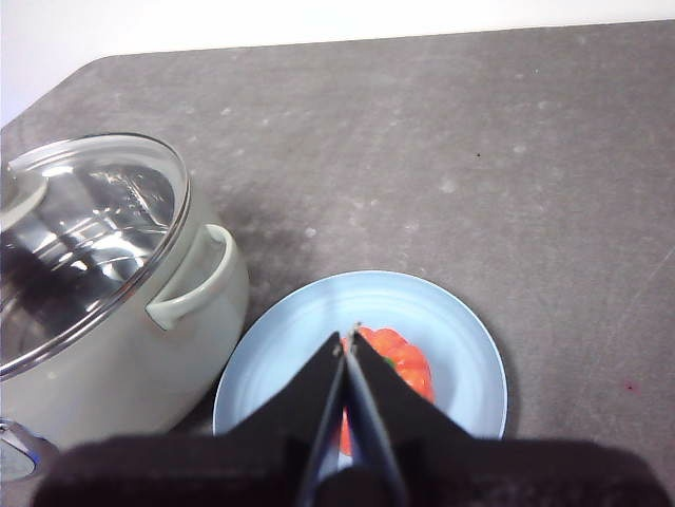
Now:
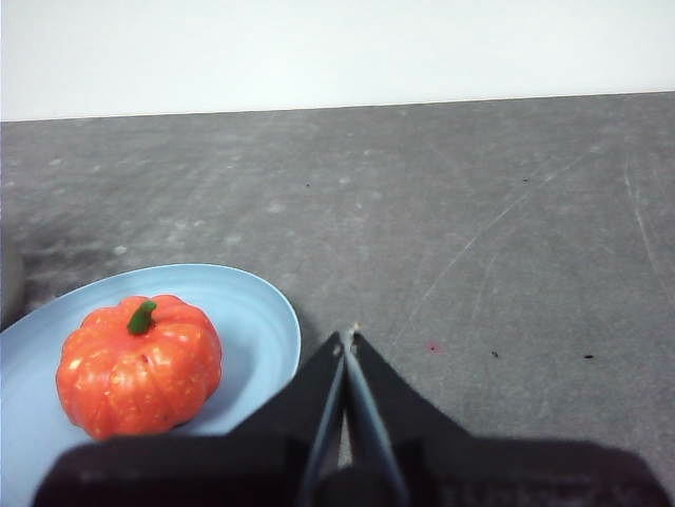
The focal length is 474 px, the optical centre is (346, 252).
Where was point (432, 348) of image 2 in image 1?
[630, 387]
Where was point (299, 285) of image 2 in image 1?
[484, 293]
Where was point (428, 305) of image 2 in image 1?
[624, 333]
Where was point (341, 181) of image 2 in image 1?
[515, 149]
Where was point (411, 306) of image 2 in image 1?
[606, 333]
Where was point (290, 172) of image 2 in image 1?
[458, 135]
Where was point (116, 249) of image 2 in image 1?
[306, 231]
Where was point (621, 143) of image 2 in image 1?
out of view
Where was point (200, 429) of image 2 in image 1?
hidden
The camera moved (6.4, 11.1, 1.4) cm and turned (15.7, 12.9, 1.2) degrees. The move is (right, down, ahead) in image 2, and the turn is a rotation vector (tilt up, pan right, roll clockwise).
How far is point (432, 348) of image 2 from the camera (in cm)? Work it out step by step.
In image 1: (630, 387)
Lens distortion: small
With the camera's turn undone = (630, 387) rotated by (-15.7, -12.9, -1.2) degrees = (527, 514)
Shift in y = 514 - 348 = 166 px
Pixels from centre = 514 - 252 = 262 px
Depth = (focal length * move down - pixels from centre * move ahead) / shift = (474 * 11.1 - 262 * 1.4) / 166 = (5261.4 - 366.8) / 166 = 4894.6 / 166 = 29.5 cm
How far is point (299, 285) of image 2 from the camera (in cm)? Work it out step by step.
In image 1: (484, 293)
Lens distortion: small
With the camera's turn undone = (484, 293) rotated by (-15.7, -12.9, -1.2) degrees = (380, 425)
Shift in y = 425 - 285 = 140 px
Pixels from centre = 425 - 252 = 173 px
Depth = (focal length * move down - pixels from centre * move ahead) / shift = (474 * 11.1 - 173 * 1.4) / 140 = (5261.4 - 242.2) / 140 = 5019.2 / 140 = 35.9 cm
